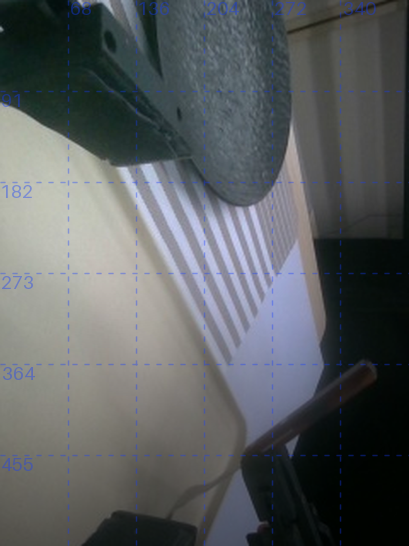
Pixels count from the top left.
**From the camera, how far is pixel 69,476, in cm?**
Depth: 21.5 centimeters.

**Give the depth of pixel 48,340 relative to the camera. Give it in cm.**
20.0 centimeters from the camera.

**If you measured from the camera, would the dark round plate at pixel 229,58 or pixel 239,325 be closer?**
The dark round plate at pixel 229,58, it seems.

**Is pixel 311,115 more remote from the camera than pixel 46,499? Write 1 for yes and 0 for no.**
1

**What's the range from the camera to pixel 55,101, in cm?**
The depth is 6.9 centimeters.

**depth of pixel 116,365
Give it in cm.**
About 24.2 centimeters from the camera.

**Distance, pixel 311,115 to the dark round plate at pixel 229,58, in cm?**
Just about 132.6 centimeters.

